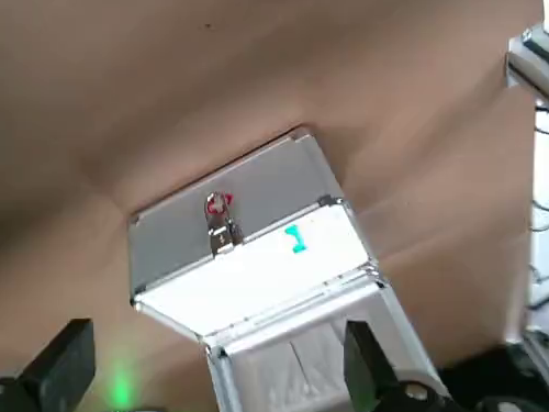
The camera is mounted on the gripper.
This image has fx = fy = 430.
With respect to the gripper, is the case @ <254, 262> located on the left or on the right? Right, I think.
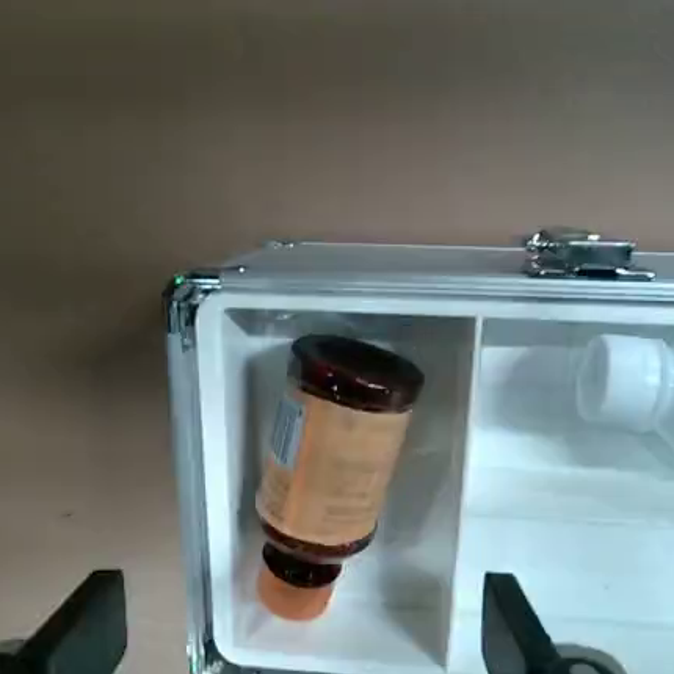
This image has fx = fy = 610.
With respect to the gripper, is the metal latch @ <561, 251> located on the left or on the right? Right, I think.
